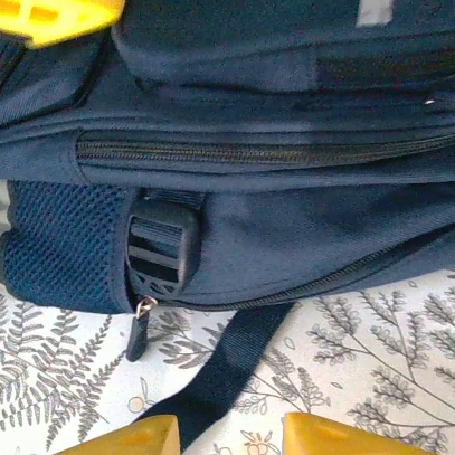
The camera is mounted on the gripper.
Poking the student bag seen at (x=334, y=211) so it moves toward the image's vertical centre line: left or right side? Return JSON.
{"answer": "right"}

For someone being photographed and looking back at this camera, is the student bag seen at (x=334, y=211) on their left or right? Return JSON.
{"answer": "left"}

